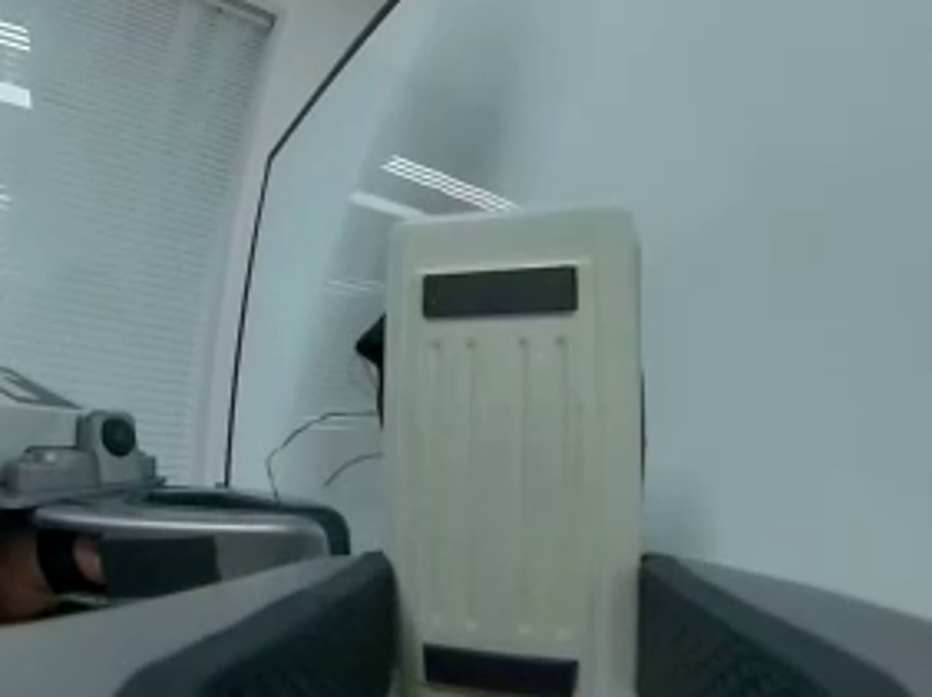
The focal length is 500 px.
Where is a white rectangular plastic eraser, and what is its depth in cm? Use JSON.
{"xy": [517, 398], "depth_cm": 9.3}
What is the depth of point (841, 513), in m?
0.137
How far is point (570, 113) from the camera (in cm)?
26.9
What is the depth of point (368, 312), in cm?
41.7
